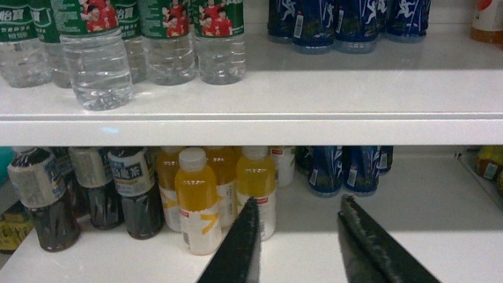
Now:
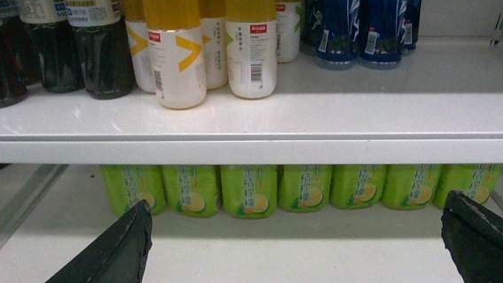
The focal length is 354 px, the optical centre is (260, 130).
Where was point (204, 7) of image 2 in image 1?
[220, 176]
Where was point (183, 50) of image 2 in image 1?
[205, 221]
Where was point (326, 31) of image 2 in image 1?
[315, 168]
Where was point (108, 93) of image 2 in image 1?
[144, 236]
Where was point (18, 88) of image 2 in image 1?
[74, 229]
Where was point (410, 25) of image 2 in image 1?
[384, 153]
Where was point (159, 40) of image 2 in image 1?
[187, 216]
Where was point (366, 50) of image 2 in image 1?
[348, 180]
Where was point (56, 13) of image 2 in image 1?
[106, 178]
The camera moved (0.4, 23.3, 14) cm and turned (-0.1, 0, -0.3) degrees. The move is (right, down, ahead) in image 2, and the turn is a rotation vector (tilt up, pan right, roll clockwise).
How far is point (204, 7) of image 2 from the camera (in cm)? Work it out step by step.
Same point in image 1: (220, 176)
Lens distortion: small
Without the rotation = (220, 176) rotated by (0.1, 0, 0.3) degrees = (220, 175)
Parallax in y = 175 - 7 = 168 px
Pixels from centre = 175 - 130 = 45 px
Depth = (focal length * move down - pixels from centre * move ahead) / parallax = (354 * 23.3 - 45 * 14) / 168 = (8248.2 - 630) / 168 = 7618.2 / 168 = 45.3 cm
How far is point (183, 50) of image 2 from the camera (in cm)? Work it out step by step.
Same point in image 1: (205, 221)
Lens distortion: small
Without the rotation = (205, 221) rotated by (0.1, 0, 0.3) degrees = (205, 220)
Parallax in y = 220 - 50 = 170 px
Pixels from centre = 220 - 130 = 90 px
Depth = (focal length * move down - pixels from centre * move ahead) / parallax = (354 * 23.3 - 90 * 14) / 170 = (8248.2 - 1260) / 170 = 6988.2 / 170 = 41.1 cm
